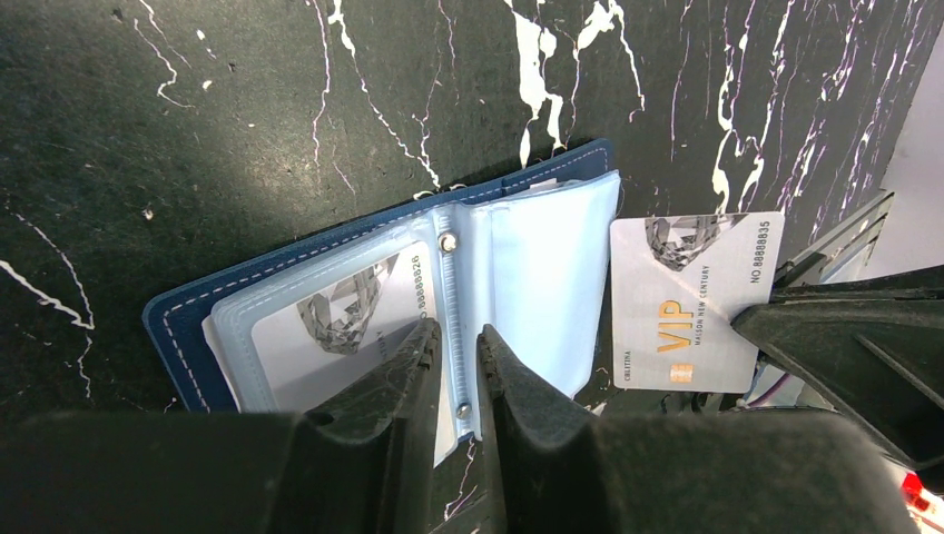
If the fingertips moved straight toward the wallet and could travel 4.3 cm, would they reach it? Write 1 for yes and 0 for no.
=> 1
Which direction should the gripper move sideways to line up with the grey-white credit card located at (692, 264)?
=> Right.
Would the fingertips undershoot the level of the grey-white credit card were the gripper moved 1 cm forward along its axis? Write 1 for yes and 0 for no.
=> 1
